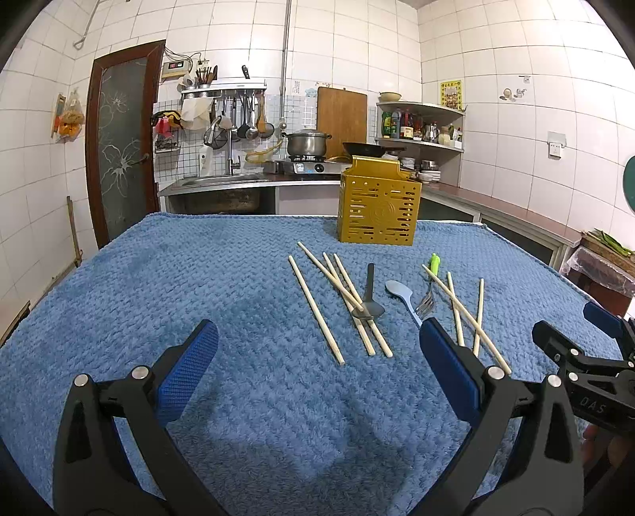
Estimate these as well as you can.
Please give distance of the spot at (122,319) from the spot at (289,258).
[A] 5.7 inches [B] 18.6 inches [C] 10.3 inches
-> C
The spot at (289,258) or the spot at (230,390): which one is farther away from the camera?
[A] the spot at (230,390) [B] the spot at (289,258)
-> B
Please identify which of the spot at (322,270) and the spot at (122,319) is nearest the camera.
[A] the spot at (122,319) [B] the spot at (322,270)
-> A
